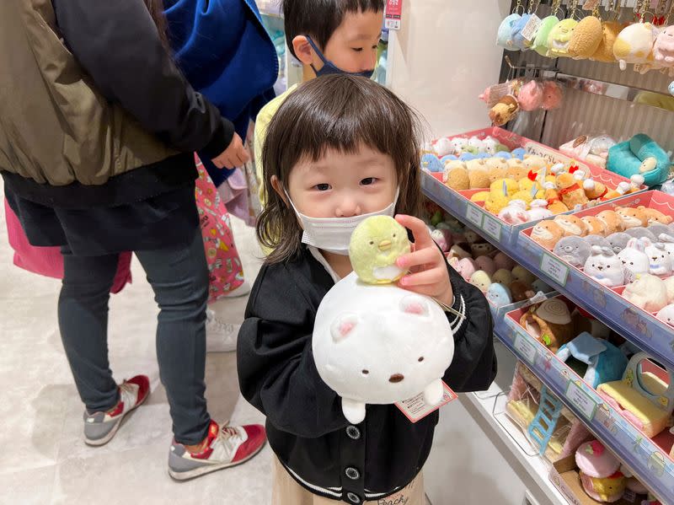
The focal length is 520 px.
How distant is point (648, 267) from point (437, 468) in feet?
2.56

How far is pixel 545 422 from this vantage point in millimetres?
1157

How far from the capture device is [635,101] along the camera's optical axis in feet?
4.35

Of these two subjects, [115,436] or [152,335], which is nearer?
[115,436]

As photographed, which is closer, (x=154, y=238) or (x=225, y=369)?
(x=154, y=238)

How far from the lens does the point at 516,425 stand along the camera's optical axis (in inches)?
49.2

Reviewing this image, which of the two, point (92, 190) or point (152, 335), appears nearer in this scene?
point (92, 190)

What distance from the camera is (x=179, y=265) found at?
4.41 feet

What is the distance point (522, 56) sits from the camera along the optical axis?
5.42ft

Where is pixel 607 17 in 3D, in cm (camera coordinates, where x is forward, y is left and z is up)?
(140, -72, 63)

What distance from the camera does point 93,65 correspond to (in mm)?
968

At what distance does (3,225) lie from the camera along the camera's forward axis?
316 cm

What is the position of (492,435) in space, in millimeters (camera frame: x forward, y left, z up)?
(1281, -379, -446)

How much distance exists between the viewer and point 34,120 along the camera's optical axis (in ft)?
3.31

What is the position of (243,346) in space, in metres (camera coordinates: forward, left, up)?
(0.73, 0.13, -0.13)

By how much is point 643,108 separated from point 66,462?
196cm

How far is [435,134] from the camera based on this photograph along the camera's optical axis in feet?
5.58

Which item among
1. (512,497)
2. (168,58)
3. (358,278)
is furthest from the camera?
(512,497)

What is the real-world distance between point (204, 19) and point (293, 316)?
2.50ft

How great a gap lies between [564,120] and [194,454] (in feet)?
5.03

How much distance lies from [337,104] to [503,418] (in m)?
0.92

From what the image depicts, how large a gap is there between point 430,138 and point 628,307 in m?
0.96

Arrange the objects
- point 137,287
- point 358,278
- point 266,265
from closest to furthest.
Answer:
1. point 358,278
2. point 266,265
3. point 137,287
